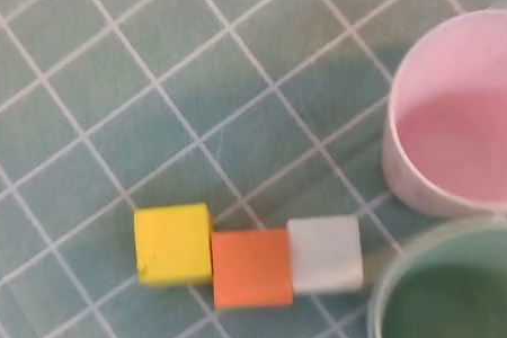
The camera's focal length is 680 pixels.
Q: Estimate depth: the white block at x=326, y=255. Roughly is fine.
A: roughly 32 cm
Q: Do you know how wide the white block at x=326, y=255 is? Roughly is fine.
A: roughly 3 cm
